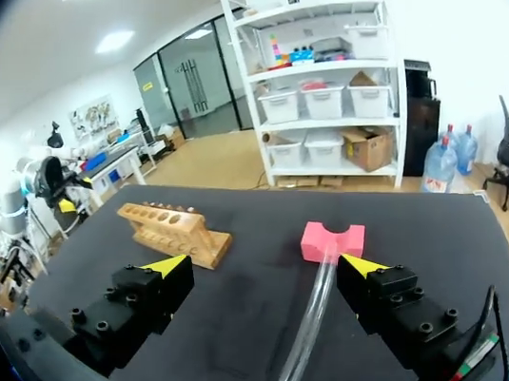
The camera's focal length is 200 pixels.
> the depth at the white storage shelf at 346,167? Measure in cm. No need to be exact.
153 cm.
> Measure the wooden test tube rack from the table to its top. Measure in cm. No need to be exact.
9 cm.
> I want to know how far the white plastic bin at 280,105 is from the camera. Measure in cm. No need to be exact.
142 cm.
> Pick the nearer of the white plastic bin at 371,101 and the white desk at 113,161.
The white plastic bin.
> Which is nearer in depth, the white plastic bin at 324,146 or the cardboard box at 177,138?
The white plastic bin.
